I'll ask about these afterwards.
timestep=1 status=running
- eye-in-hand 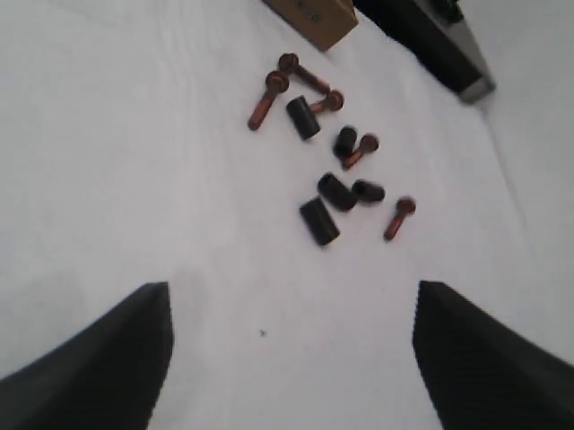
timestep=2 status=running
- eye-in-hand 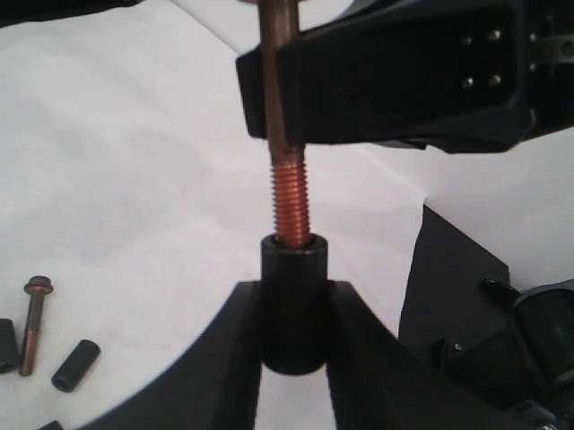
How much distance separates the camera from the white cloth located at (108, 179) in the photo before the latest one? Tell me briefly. Somewhere near 22.8 cm.
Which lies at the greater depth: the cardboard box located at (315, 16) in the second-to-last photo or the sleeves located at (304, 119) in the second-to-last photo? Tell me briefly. Farther: the cardboard box
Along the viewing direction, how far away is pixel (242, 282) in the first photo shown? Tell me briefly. 26.2 cm, roughly.
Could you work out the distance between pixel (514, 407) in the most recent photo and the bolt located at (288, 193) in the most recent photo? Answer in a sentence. I'd say 42.3 cm.
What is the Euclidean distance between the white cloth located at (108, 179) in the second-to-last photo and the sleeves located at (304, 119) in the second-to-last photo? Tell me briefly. Close to 19.7 cm.
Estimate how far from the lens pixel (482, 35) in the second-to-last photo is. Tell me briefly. Around 101.9 cm.
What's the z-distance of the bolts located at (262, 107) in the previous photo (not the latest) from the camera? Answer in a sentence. The camera is 35.0 cm from the bolts located at (262, 107) in the previous photo (not the latest).
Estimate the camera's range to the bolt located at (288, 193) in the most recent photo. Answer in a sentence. The camera is 10.8 cm from the bolt located at (288, 193) in the most recent photo.
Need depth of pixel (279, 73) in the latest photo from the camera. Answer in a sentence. The camera is 11.1 cm from pixel (279, 73) in the latest photo.
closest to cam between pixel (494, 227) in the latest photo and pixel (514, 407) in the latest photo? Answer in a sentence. Pixel (514, 407) in the latest photo is closer to the camera.
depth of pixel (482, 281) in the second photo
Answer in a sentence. It's roughly 66.1 cm from the lens.
